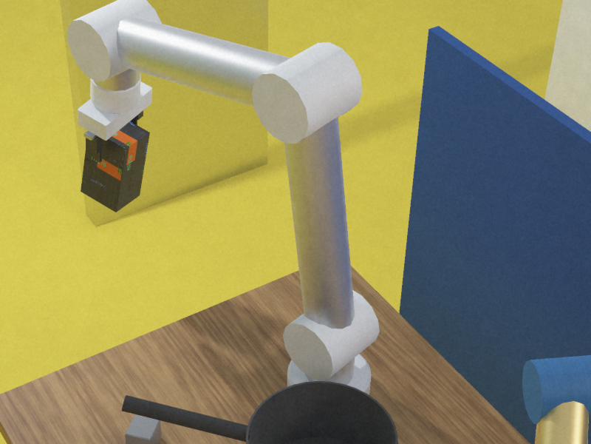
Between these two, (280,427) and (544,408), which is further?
(280,427)

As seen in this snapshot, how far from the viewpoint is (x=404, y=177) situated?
352.6cm

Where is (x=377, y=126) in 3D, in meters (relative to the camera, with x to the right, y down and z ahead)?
(0.266, -0.309, 3.738)

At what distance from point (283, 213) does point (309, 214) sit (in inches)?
73.45

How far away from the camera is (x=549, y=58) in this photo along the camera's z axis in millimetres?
4080

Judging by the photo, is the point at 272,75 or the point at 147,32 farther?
the point at 147,32

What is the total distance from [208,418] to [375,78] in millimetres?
2571

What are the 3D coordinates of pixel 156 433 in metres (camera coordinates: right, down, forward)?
(-0.196, 0.297, 1.630)

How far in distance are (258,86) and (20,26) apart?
9.715ft

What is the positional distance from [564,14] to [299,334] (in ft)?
7.03

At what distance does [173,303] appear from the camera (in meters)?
3.08

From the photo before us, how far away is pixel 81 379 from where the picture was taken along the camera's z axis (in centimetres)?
174.4

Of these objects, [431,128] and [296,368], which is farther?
[431,128]

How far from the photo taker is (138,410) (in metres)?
1.52

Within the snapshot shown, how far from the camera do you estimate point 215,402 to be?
1714 mm

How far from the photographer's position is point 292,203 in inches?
60.36

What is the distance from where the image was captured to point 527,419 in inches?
76.62

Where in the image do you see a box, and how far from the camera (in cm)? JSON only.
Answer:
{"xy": [117, 168], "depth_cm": 182.4}
